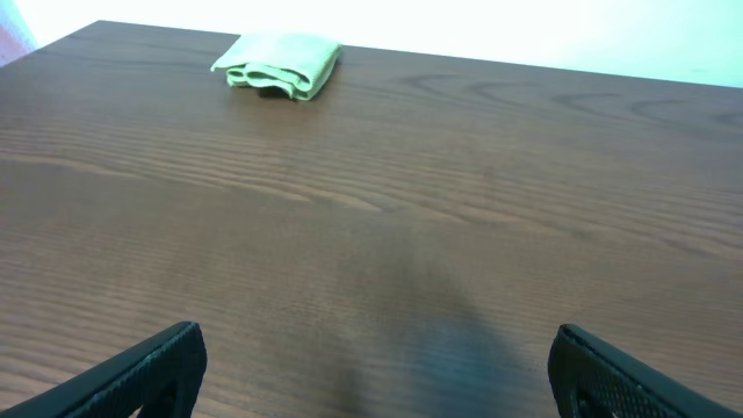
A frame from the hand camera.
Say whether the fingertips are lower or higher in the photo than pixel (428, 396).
higher
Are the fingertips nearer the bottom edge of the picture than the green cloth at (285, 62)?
yes
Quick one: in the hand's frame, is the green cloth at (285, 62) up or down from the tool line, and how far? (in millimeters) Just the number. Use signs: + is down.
-35
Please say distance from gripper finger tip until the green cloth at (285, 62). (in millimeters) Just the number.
402
